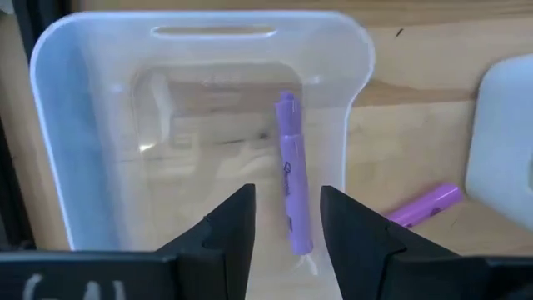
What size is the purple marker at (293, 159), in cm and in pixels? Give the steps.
True span ≈ 12.1 cm
Edges: (286, 92), (303, 254)
Span in pixels = √((303 − 286)² + (254 − 92)²) = 163 px
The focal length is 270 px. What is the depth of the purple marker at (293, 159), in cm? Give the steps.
Depth = focal length × true span ÷ span in pixels = 270 × 12.1 ÷ 163 = 20.0 cm
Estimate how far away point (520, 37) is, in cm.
21.4
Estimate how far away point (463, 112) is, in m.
0.221
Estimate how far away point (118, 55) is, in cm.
17.3
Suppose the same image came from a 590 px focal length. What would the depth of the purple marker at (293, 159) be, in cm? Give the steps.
Depth = focal length × true span ÷ span in pixels = 590 × 12.1 ÷ 163 = 43.8 cm
